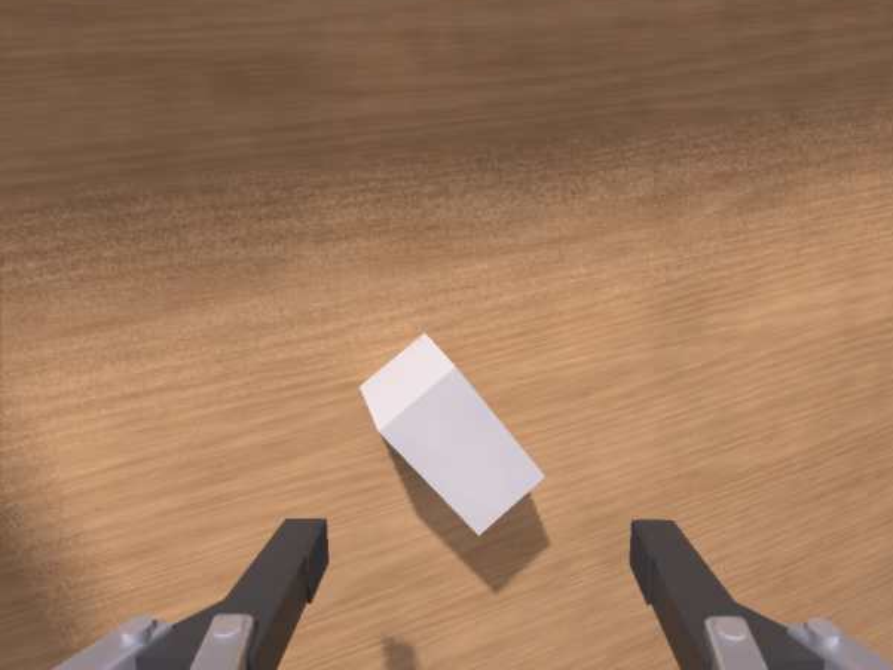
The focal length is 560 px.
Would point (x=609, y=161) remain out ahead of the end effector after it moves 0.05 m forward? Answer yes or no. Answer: yes
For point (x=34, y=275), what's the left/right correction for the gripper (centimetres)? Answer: 12.0 cm to the left
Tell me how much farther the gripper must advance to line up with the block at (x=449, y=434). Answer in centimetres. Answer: 4.0 cm
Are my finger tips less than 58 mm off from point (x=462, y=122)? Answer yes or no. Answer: no
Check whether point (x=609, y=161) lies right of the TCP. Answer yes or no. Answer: yes
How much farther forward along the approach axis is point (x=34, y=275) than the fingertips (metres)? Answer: 0.030 m
